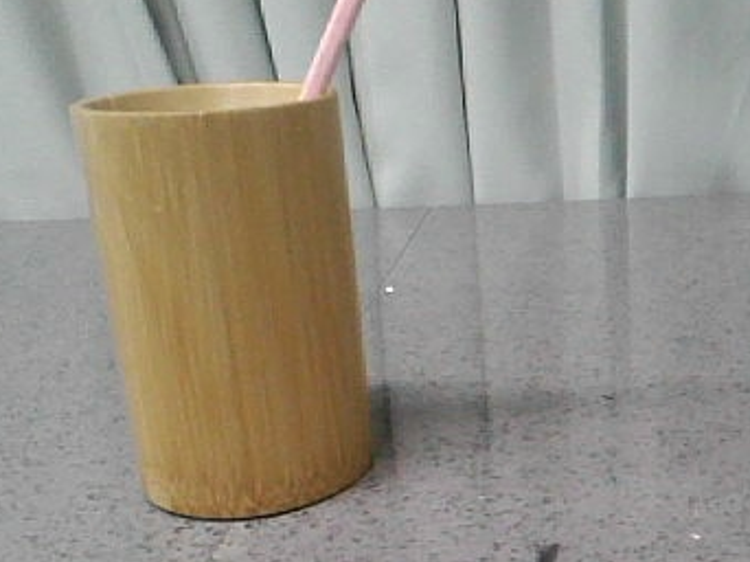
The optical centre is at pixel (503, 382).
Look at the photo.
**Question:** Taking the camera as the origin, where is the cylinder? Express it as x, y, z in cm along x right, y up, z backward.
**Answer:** (-8.2, 2.6, -32.7)

